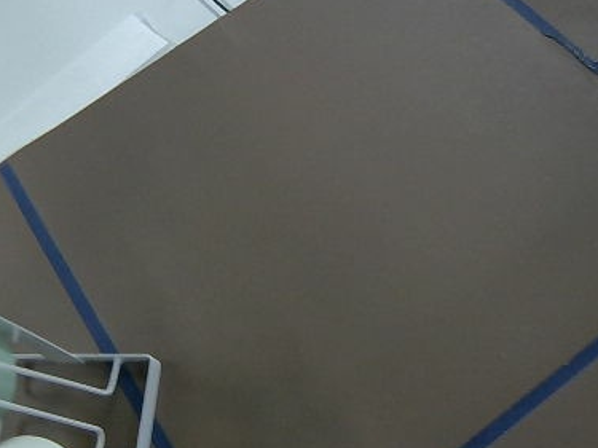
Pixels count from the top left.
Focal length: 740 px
Q: Estimate how far from the lens the spot at x=284, y=260 is. [centimetres]
A: 52.7 centimetres
Q: what is distance of the spot at x=308, y=426 to the camera
[centimetres]
A: 47.6 centimetres
Q: Checking: how far is the spot at x=423, y=19 from my camera right now, in centimetres?
A: 58.9 centimetres
